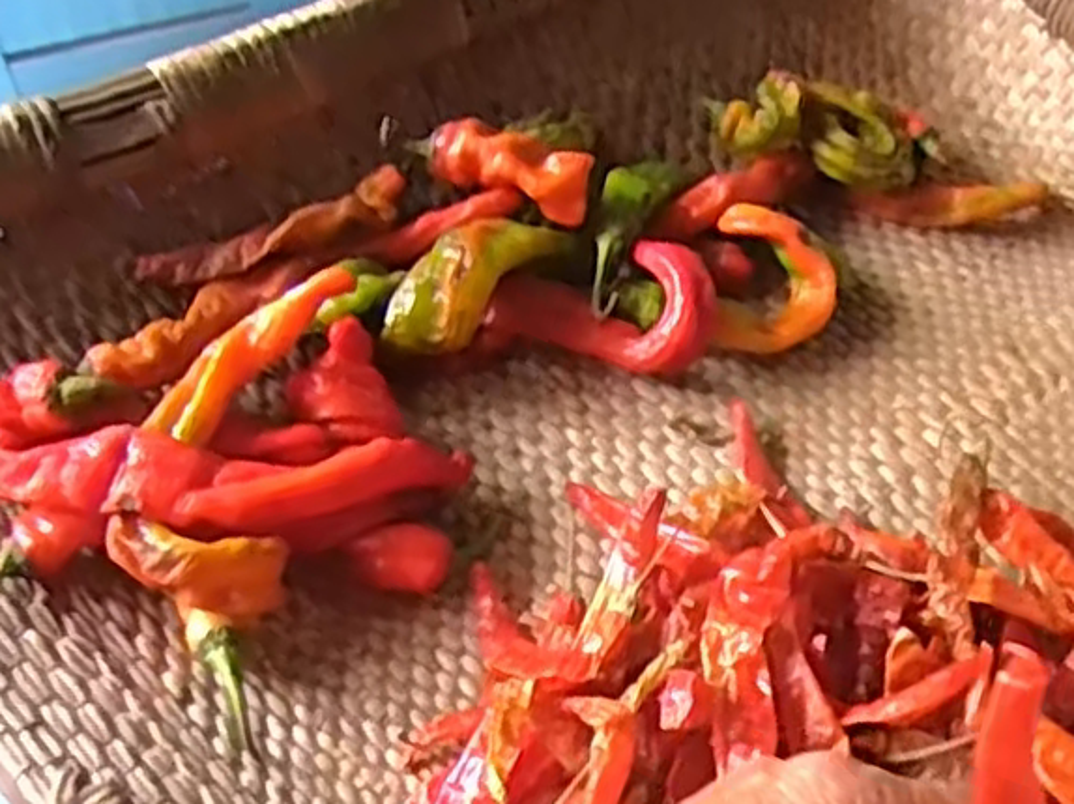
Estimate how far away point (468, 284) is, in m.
0.460
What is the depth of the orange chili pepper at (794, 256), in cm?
51.7
